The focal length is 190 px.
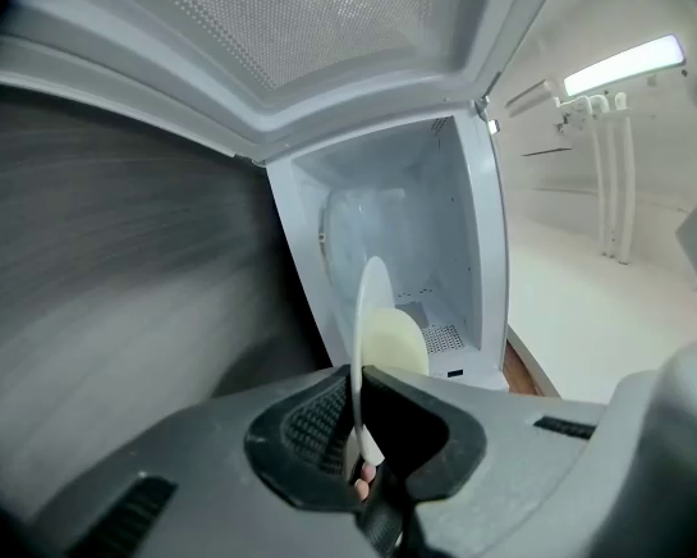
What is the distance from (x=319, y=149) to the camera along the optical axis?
180 mm

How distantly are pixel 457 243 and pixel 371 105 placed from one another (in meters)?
0.250

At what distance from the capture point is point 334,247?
28.5 centimetres

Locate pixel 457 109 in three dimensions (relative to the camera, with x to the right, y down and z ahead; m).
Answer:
(0.104, -0.164, 0.133)

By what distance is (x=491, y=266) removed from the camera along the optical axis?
0.181 metres

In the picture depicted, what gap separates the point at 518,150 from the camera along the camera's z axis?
1947 mm

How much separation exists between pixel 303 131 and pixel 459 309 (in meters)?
0.337

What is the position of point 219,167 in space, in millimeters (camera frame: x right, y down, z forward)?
(-124, -105, 149)

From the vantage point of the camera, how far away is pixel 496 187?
0.152 meters

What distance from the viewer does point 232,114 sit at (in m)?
0.103

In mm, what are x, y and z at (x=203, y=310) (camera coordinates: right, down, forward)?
(-107, 24, 124)

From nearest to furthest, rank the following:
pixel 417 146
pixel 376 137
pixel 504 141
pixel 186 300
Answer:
pixel 186 300 → pixel 376 137 → pixel 417 146 → pixel 504 141

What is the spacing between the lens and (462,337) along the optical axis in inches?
10.11

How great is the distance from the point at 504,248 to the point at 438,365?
0.556 feet

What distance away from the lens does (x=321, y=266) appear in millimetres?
232

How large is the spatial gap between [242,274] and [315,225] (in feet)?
0.350

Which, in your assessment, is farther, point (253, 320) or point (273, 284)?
point (273, 284)

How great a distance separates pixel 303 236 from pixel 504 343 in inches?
11.41

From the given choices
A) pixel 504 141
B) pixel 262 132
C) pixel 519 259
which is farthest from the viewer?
pixel 504 141

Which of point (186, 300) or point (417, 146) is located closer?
point (186, 300)

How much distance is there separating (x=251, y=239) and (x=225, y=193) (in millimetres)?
53

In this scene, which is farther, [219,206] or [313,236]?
[313,236]

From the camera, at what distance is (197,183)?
0.126m
